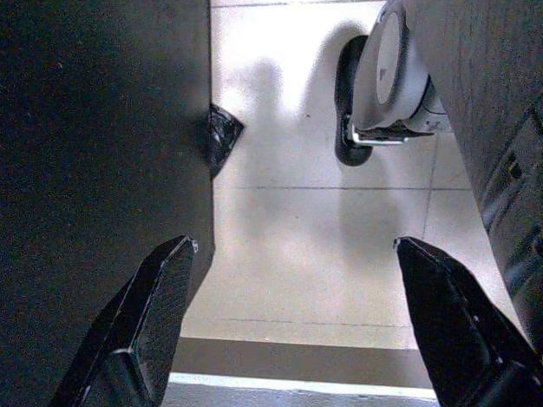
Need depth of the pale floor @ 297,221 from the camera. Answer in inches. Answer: Roughly 26 inches from the viewpoint.
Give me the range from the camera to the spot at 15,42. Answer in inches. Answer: 8 inches.
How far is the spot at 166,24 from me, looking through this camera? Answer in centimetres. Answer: It's 40 centimetres away.
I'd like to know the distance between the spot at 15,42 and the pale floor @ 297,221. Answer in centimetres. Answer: Just about 52 centimetres.
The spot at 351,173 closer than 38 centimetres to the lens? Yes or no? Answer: no
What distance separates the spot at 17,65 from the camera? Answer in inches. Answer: Roughly 8 inches from the viewpoint.
